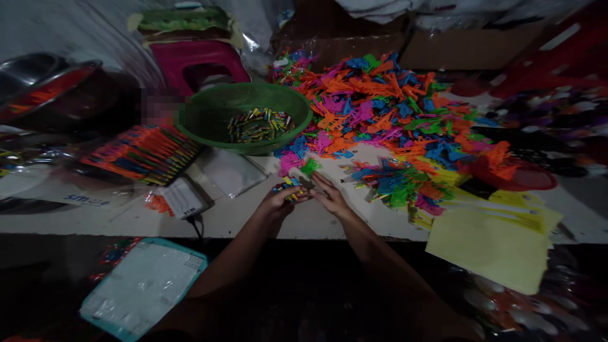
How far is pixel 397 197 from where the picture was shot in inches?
14.78

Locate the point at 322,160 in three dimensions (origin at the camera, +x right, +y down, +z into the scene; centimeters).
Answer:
(7.9, -4.3, 46.6)

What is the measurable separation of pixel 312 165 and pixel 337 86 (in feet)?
1.014

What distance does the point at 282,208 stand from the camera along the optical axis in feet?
1.113

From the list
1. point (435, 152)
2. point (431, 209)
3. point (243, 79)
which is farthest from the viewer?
point (243, 79)

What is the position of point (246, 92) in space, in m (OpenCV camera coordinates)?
(-0.198, -0.402, 0.583)

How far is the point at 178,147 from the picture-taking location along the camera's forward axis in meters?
0.411

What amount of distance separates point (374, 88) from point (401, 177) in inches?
12.29

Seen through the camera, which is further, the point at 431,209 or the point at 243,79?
the point at 243,79

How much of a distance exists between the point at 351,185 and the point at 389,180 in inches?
3.60

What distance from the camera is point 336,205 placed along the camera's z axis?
31.8 cm

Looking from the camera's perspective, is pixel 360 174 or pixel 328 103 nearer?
pixel 360 174

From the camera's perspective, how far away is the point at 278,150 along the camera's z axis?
491mm

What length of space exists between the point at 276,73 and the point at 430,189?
0.737 m

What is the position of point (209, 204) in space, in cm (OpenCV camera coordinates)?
(-23.2, 11.5, 39.8)

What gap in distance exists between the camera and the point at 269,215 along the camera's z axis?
31.0 cm

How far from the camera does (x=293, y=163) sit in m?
0.458

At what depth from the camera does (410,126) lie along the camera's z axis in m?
0.407

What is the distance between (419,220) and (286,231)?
0.316m

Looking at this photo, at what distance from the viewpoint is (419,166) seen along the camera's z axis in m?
0.437

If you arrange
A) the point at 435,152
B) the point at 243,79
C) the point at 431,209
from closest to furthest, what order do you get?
the point at 431,209, the point at 435,152, the point at 243,79

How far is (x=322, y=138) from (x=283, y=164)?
0.508ft

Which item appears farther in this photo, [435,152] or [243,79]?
[243,79]
